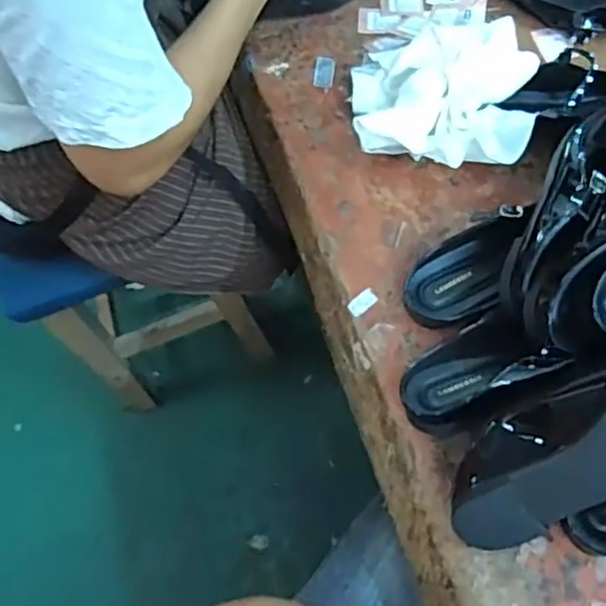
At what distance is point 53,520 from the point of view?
1.362 meters

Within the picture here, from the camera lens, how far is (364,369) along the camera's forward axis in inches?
23.12

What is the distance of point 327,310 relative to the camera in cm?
62.6

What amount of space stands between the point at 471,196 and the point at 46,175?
1.313 feet

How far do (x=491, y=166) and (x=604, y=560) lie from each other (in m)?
0.347

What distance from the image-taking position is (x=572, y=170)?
517 mm

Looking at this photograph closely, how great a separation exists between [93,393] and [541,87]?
3.392 feet

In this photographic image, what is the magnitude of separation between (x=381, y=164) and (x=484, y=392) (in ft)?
0.813

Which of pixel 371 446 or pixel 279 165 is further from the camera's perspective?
pixel 279 165

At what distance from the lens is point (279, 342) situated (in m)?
1.286

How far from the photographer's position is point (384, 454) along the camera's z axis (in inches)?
22.70

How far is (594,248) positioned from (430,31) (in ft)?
0.962

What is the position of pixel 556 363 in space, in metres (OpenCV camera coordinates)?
(0.190, 0.045, 0.491)

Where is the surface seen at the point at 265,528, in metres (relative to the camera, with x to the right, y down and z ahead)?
(-0.053, 0.371, 1.236)

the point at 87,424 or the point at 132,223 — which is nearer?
the point at 132,223

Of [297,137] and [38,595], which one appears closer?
[297,137]

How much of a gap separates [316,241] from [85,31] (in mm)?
282

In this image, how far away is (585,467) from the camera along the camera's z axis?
1.483ft

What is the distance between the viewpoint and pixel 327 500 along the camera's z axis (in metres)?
1.234

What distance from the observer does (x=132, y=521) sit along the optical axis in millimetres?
1282

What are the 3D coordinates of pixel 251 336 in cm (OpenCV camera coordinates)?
(-8.2, 5.0, 119.9)

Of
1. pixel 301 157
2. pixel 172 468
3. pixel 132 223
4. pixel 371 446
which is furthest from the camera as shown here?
pixel 172 468

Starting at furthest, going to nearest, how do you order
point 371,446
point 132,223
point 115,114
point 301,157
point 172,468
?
point 172,468 > point 132,223 > point 301,157 > point 371,446 > point 115,114
